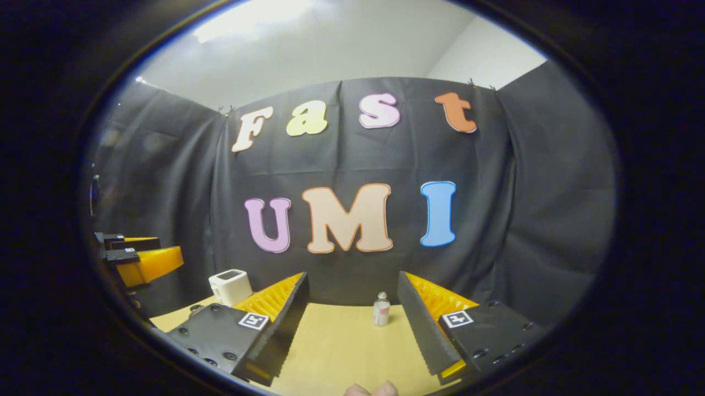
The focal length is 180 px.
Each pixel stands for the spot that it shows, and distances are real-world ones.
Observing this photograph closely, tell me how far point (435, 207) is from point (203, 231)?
1.32m

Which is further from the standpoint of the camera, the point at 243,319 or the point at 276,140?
the point at 276,140

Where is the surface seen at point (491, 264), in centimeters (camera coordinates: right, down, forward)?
(72.4, 36.8, 66.8)

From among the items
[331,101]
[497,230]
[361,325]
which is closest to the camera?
[361,325]

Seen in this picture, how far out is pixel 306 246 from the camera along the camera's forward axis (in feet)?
2.52

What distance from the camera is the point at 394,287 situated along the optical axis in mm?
721

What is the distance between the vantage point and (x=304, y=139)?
80.8 cm

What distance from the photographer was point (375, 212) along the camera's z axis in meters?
0.74

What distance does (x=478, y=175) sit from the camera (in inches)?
26.69

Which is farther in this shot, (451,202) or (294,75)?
(294,75)

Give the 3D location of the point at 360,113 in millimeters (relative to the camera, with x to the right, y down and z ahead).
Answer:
(34, -503, 781)

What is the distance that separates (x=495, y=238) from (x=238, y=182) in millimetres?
1429

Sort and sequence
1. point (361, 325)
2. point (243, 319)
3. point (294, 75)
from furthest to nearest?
1. point (294, 75)
2. point (361, 325)
3. point (243, 319)

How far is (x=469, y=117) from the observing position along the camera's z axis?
67.8 cm

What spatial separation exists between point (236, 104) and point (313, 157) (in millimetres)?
1128

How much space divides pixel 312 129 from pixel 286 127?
0.17 m

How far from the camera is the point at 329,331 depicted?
1.716 feet

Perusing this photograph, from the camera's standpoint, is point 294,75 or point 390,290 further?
point 294,75

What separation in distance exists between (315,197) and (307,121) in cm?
45.9

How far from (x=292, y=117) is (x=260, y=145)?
0.25 metres

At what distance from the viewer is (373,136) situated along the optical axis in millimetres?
760

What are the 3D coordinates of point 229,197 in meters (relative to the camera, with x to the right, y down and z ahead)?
(-0.725, -0.033, 0.858)

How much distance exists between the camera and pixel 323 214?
764 millimetres
